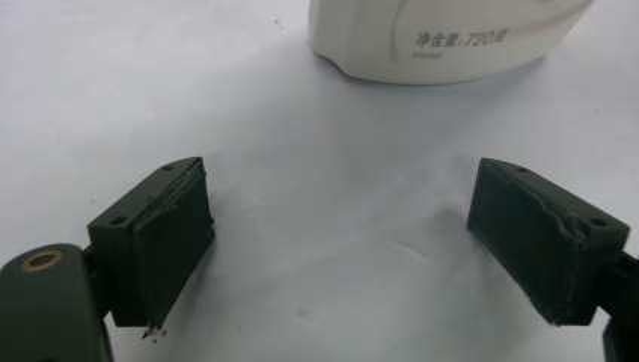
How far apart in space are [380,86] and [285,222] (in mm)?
63

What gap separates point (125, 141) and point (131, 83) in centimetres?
2.5

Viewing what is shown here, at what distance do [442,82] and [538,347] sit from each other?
9.0cm

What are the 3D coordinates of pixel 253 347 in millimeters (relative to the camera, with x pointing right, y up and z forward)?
(-17, -45, 87)

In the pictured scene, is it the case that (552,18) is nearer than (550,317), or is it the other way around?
(550,317)

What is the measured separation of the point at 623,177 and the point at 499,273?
0.059 m

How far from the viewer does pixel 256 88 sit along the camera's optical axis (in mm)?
122

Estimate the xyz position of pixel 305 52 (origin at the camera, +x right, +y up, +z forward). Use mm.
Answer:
(-5, 51, 130)

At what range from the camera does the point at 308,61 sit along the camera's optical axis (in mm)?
128

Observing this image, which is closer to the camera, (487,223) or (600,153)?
(487,223)

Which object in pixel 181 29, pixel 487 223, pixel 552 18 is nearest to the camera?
pixel 487 223

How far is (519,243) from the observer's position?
0.236 ft

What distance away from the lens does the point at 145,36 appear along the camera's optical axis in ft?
0.433

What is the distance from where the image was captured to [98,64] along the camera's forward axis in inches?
4.94

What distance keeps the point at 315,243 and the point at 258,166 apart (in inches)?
1.26

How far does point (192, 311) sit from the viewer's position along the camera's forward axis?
0.297ft

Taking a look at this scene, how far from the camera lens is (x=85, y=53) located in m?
0.128

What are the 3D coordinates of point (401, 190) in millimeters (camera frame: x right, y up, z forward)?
(27, -3, 106)

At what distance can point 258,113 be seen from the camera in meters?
0.118

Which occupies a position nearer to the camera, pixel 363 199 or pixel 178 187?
pixel 178 187

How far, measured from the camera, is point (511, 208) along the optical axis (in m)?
0.075

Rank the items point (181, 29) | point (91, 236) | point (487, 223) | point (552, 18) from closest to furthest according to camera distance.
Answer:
point (91, 236)
point (487, 223)
point (552, 18)
point (181, 29)
